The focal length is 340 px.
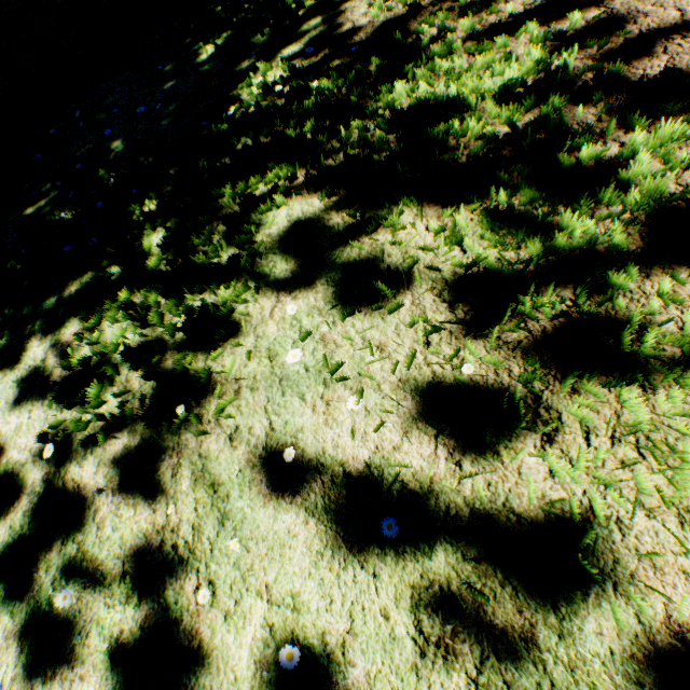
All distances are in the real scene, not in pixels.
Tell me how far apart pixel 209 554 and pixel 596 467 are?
170cm

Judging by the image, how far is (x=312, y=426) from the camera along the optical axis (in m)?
1.70

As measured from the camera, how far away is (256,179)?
2596 mm

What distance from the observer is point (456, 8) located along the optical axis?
2.86 metres

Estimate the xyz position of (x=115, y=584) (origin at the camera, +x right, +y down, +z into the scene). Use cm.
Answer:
(-111, 117, 168)

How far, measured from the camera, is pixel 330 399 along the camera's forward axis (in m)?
1.73

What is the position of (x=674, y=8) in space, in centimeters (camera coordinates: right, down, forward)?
(208, -212, 218)

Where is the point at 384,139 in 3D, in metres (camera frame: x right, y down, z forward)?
(0.28, -1.44, 2.42)

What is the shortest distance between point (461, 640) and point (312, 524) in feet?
2.26

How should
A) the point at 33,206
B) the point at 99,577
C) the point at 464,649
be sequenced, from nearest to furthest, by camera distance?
the point at 464,649, the point at 99,577, the point at 33,206

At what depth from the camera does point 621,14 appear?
2.30 meters

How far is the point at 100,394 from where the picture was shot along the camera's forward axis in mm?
2250

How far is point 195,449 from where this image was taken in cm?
185

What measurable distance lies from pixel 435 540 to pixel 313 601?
557 mm

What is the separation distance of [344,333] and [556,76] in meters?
2.24

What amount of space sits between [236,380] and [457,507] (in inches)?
50.0

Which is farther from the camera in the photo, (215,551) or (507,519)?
(215,551)

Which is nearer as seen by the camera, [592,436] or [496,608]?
[496,608]

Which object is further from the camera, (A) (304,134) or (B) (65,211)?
(B) (65,211)

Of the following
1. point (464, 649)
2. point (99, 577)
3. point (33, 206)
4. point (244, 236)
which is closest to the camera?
point (464, 649)

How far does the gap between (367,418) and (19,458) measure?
92.3 inches

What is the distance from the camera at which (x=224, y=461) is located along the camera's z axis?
5.79ft

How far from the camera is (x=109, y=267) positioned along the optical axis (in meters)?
2.87
